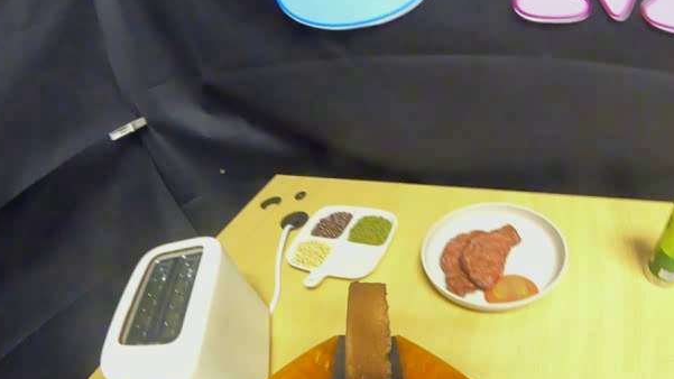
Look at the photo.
How long would a straight line from the point at x=657, y=146 to the point at x=390, y=168 be (centimetres)? Round it. Spell it out.
Answer:
Fifty-two centimetres.
Okay, the point at x=368, y=212 versus the point at x=615, y=247: which one's closer to the camera?
Answer:
The point at x=615, y=247.
How much distance lies between the point at x=403, y=253 and the point at x=643, y=33, point to point (centimetres)? Round it. Spell it out.
Answer:
Fifty-five centimetres.
Between the point at x=368, y=212 and the point at x=128, y=223, what's the distance (centimetres)? Round it. Spell it out.
Answer:
Sixty-eight centimetres.
Give the depth of the point at x=657, y=146 relative to the camera. Give it in centimetres. Round it. Spell it out.
Answer:
Forty-four centimetres.
Please tell me the depth of the point at x=390, y=168 as seen from the camera. Give it in centimetres. Round it. Spell it out.
Answer:
Seventy-four centimetres.
So which is further, the point at x=403, y=253 or the point at x=128, y=223?
Answer:
The point at x=128, y=223.
